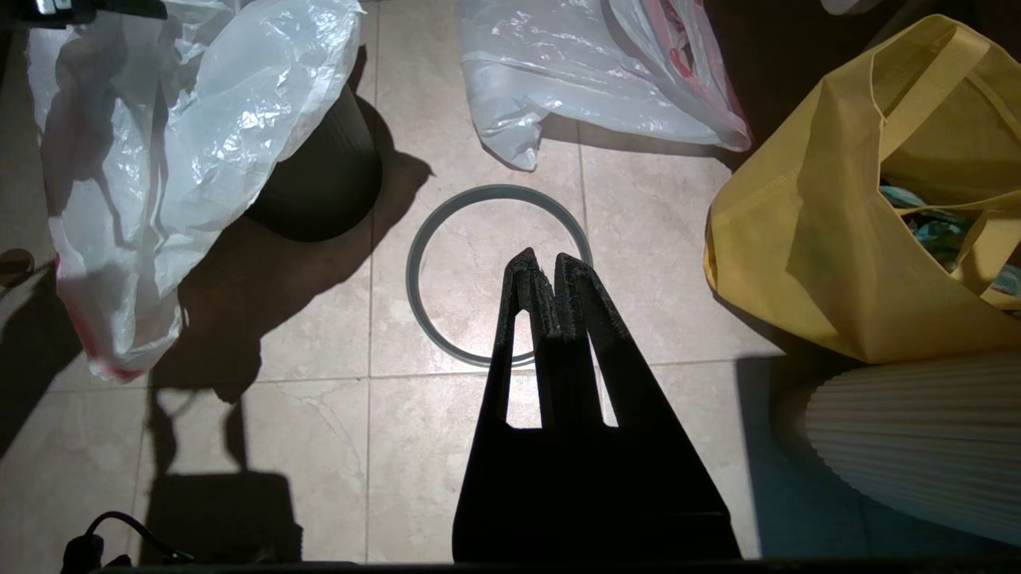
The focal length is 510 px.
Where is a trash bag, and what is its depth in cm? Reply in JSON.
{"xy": [604, 62], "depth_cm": 69.3}
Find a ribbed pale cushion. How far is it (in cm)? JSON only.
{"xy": [912, 425], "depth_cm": 39.8}
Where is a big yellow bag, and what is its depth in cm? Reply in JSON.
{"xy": [820, 264], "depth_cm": 52.6}
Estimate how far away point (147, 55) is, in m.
0.401
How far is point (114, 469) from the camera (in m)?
0.650
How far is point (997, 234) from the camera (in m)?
0.365
